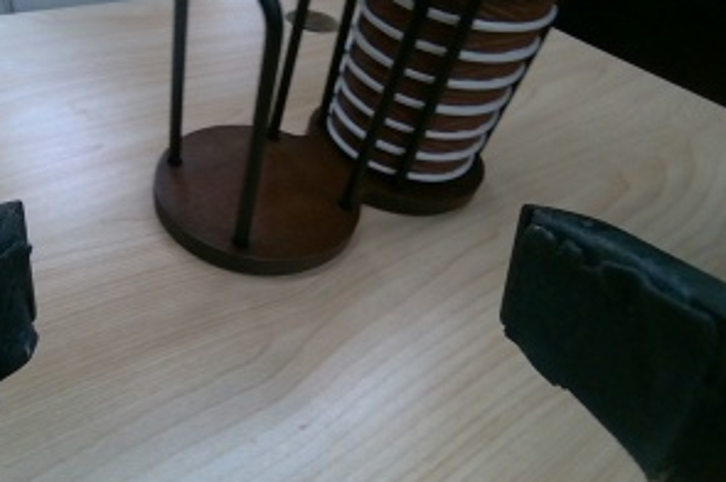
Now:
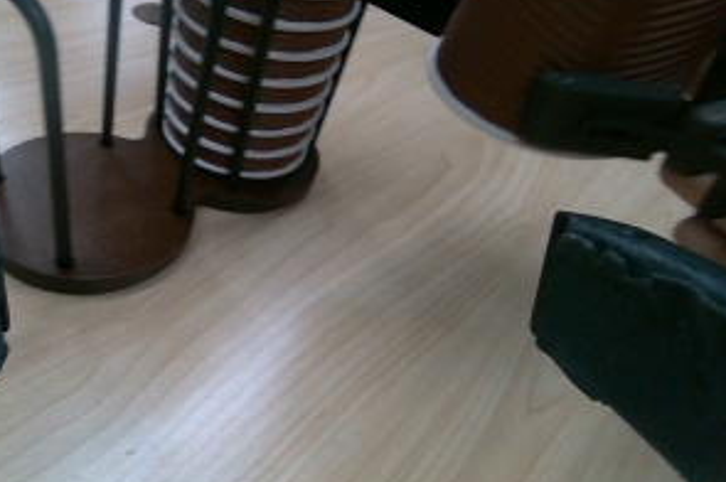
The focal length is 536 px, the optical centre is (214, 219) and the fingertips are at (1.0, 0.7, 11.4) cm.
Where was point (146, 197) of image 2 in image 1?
[314, 190]
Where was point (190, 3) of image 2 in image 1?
[381, 4]
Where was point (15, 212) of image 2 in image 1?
[193, 193]
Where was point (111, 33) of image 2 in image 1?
[296, 30]
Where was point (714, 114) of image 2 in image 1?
out of view
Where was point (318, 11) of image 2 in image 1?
[518, 11]
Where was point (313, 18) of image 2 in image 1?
[511, 18]
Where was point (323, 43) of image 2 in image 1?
[516, 45]
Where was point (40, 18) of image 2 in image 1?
[273, 1]
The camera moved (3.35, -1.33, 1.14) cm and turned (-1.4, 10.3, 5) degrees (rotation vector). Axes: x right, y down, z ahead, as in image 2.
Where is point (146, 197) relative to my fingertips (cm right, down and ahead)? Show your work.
Same point in image 1: (314, 190)
Lens distortion: small
With the camera's turn undone = (314, 190) rotated by (1.4, -10.3, -5) degrees = (213, 173)
Shift in x = 213 - 146 = 67 px
Pixels from centre = 213 - 214 = -1 px
Depth = (focal length * move right - pixels from centre * move ahead) / shift = (536 * 3.35 - (-1) * 1.14) / 67 = (1795.6 - (-1.14)) / 67 = 1796.74 / 67 = 26.8 cm
Right of the camera = (x - centre x) * depth / focal length = (146 - 214) * 26.8 / 536 = -3.4 cm
Down from the camera = (y - centre y) * depth / focal length = (197 - 219) * 26.8 / 536 = -1.1 cm
From the fingertips = (right, down, depth) - fingertips = (-3.4, -1.1, 26.8) - (1.0, 0.7, 11.4) = (-4.4, -1.8, 15.4) cm
If I closed now, would that point be between the fingertips? no
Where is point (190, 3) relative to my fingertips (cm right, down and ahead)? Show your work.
Same point in image 1: (381, 4)
Lens distortion: small
With the camera's turn undone = (381, 4) rotated by (1.4, -10.3, -5) degrees = (262, -13)
Shift in x = 262 - 190 = 72 px
Pixels from centre = 262 - 214 = 48 px
Depth = (focal length * move right - pixels from centre * move ahead) / shift = (536 * 3.35 - 48 * 1.14) / 72 = (1795.6 - 54.72) / 72 = 1740.88 / 72 = 24.2 cm
Right of the camera = (x - centre x) * depth / focal length = (190 - 214) * 24.2 / 536 = -1.1 cm
Down from the camera = (y - centre y) * depth / focal length = (3 - 219) * 24.2 / 536 = -9.8 cm
From the fingertips = (right, down, depth) - fingertips = (-1.1, -9.8, 24.2) - (1.0, 0.7, 11.4) = (-2.1, -10.5, 12.8) cm
If I closed now, would that point be between the fingertips? no
